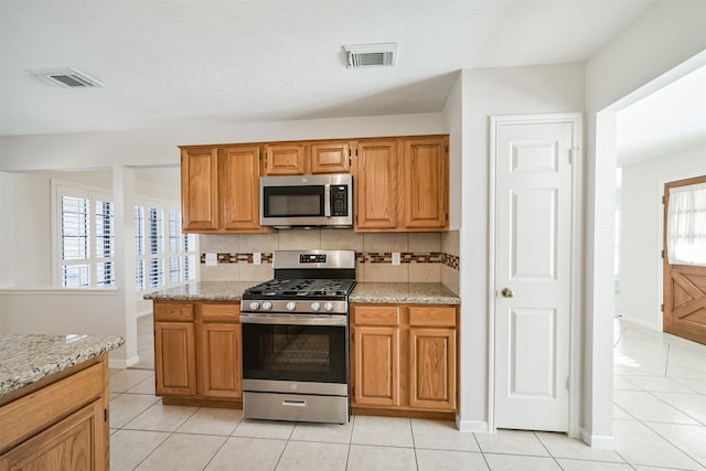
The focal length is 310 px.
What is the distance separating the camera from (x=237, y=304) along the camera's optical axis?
243cm

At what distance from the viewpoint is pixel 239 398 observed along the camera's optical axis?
243 cm

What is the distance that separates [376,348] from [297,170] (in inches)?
63.0

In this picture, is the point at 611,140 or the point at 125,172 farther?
the point at 125,172

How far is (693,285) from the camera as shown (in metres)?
4.01

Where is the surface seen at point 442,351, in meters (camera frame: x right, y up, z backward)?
(0.65, -0.84, -2.25)

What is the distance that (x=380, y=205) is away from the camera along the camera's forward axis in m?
2.62

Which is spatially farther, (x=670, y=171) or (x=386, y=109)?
(x=670, y=171)

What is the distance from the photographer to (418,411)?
2.34 metres

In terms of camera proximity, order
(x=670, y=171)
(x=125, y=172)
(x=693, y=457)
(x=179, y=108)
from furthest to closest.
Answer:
(x=670, y=171) → (x=125, y=172) → (x=179, y=108) → (x=693, y=457)

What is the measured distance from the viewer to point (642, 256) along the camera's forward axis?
4719 millimetres

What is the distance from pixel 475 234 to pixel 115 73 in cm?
275

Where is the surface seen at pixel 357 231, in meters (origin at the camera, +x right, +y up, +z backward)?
(0.04, 0.04, -2.67)

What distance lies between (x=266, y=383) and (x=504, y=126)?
251cm

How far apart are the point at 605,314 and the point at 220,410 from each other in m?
2.88

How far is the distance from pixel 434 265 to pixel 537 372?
115 centimetres

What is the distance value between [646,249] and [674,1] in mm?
4515

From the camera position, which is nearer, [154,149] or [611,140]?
[611,140]

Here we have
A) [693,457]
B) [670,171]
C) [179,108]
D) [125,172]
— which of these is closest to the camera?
[693,457]

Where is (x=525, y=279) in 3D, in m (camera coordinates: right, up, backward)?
(1.18, -0.30, -2.13)

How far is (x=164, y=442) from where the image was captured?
2.10 m

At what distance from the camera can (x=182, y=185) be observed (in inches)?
111

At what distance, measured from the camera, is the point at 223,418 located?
7.86 ft
